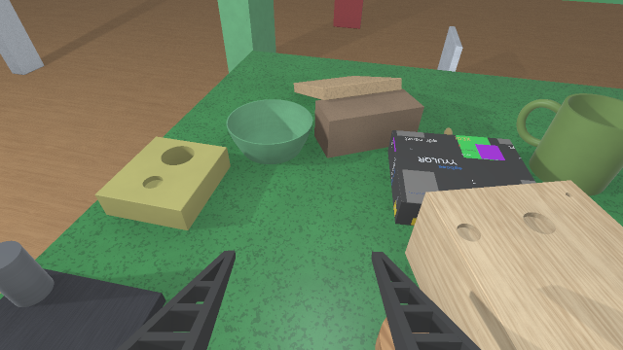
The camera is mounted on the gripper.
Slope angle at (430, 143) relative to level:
0°
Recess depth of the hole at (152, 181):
0.2 inches
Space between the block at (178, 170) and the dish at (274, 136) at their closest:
0.5 inches
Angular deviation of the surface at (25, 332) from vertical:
90°
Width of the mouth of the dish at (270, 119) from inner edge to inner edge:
4.1 inches
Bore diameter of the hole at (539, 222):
0.8 inches
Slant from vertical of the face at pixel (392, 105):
90°
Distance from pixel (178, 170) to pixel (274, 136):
5.5 inches
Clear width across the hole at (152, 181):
0.8 inches
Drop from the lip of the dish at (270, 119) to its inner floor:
1.5 inches
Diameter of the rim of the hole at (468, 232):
0.6 inches
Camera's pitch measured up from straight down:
49°
